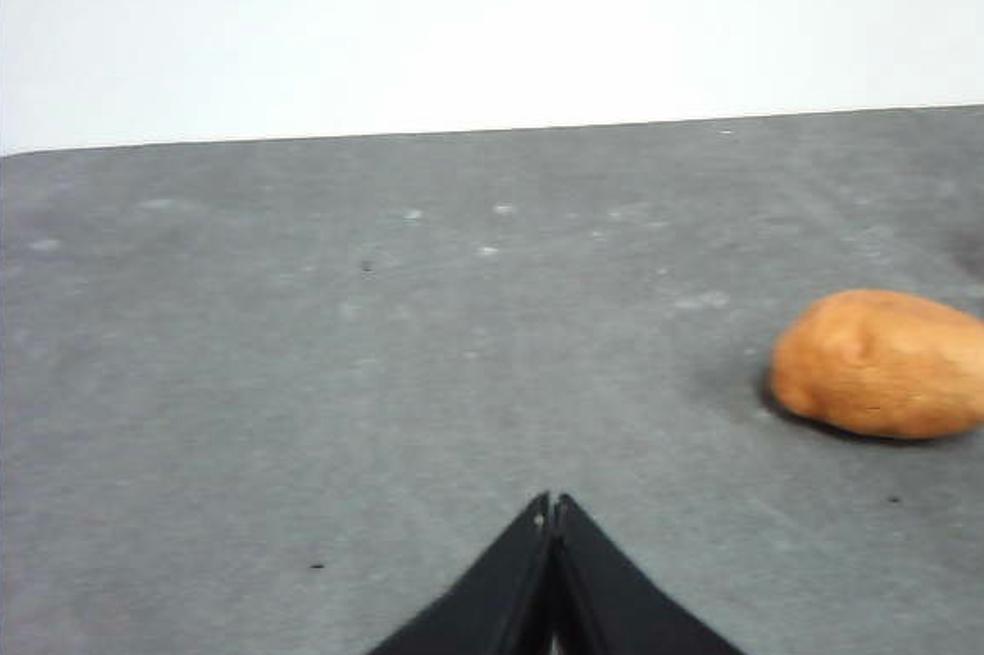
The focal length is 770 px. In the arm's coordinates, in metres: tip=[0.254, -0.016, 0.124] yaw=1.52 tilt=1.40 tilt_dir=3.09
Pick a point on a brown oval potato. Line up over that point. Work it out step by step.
Brown oval potato: at (874, 362)
Going straight down, the gripper lands: below the picture
Offset right in the picture ~ 0.127 m
Offset up in the picture ~ 0.162 m
Picture right, in the arm's axes = (cos(yaw), sin(yaw)) = (cos(1.52), sin(1.52)) = (0.051, 0.999)
Picture up, in the arm's axes = (-sin(yaw), cos(yaw)) = (-0.999, 0.051)
Move = offset right * picture right + offset up * picture up = 0.127 * (0.051, 0.999) + 0.162 * (-0.999, 0.051) = (-0.155, 0.135) m
Goal = tip + move = (0.254, -0.016) + (-0.155, 0.135) = (0.099, 0.119) m
Length of the move = sqrt((-0.155)**2 + 0.135**2) = 0.206 m
Lined up already (within 0.02 m)? 0.206 >= 0.02, so no
